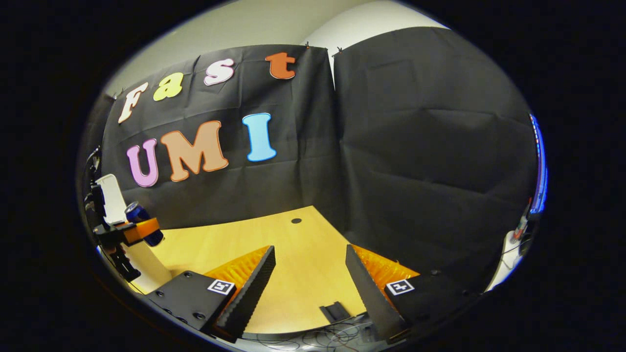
Please compute the straight-line distance between the surface at x=353, y=303 and the surface at x=442, y=215. (Unit: centimetres) Roughly is fine. Say it as you would aloud.
Fifty-three centimetres
Please compute the straight-line distance between the surface at x=221, y=275 and the surface at x=282, y=310. (Unit: centimetres) Roughly is fine. Say it as you would aloud.
Thirty-five centimetres
Please compute the straight-line distance between the surface at x=326, y=164 and the surface at x=253, y=209. (Unit: centimetres) Roughly is fine. Say it as you would aloud.
Fifty-six centimetres
Estimate depth: the surface at x=221, y=275. (Unit: centimetres) Roughly is fine. Say it as you would aloud.
Nine centimetres
I want the depth gap: how far behind the surface at x=282, y=310 is the surface at x=442, y=215? (Unit: centimetres) Roughly is fine. Say it as you would aloud.
Nineteen centimetres
Depth-wise, the surface at x=353, y=303 or the surface at x=253, y=209: which comes first?
The surface at x=353, y=303
